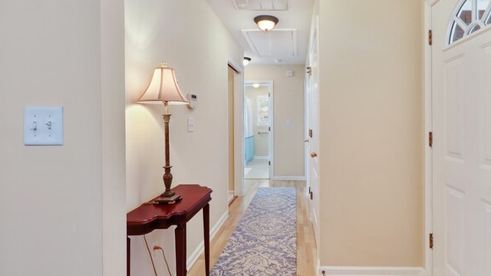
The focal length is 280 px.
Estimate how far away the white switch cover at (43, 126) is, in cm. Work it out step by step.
Endpoints: (23, 126), (63, 126)
Actual size: about 11.7 cm
Apparent size = 63 - 23 = 40 px
Depth = focal length * actual size / apparent size = 280 * 11.7 / 40 = 81.9 cm
